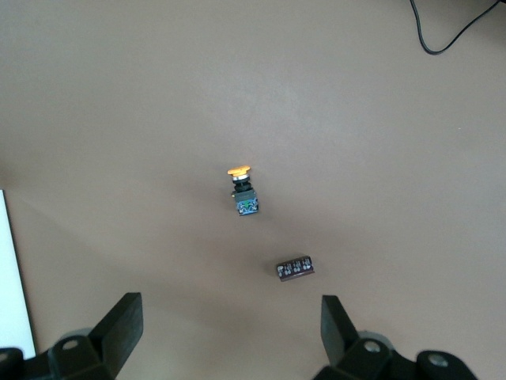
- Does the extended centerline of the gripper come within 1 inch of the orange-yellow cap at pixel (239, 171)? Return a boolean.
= false
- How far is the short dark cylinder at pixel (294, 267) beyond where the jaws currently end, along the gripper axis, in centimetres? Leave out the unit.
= 35.9
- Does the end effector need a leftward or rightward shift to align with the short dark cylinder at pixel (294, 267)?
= right
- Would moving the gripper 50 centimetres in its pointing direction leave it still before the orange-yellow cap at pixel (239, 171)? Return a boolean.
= false
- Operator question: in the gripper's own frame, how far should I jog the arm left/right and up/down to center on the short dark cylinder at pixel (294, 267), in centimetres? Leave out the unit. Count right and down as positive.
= (8.3, 11.7)
